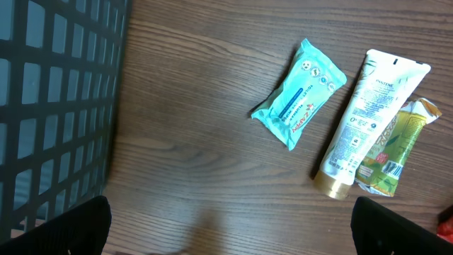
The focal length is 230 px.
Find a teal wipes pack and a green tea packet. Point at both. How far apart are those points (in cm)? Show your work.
Teal wipes pack: at (315, 78), depth ≈ 30.5 cm
Green tea packet: at (379, 169), depth ≈ 30.3 cm
Difference across the image ≈ 14.8 cm
Depth difference = 30.5 − 30.3 = 0.2 cm
Straight-line distance = √(difference across the image² + depth difference²) = √(14.8² + 0.2²) = 14.8 cm
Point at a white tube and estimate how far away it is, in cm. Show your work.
Position in the image: (392, 74)
Opposite edges: (315, 185), (401, 57)
Span in the image = √((401 − 315)² + (185 − 57)²) = 154 px
Actual span ≈ 21.0 cm
Depth = focal length × actual span ÷ span in the image = 230 × 21.0 ÷ 154 = 31.4 cm
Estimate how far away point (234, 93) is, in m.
0.337
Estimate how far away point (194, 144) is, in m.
0.349
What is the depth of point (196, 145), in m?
0.349
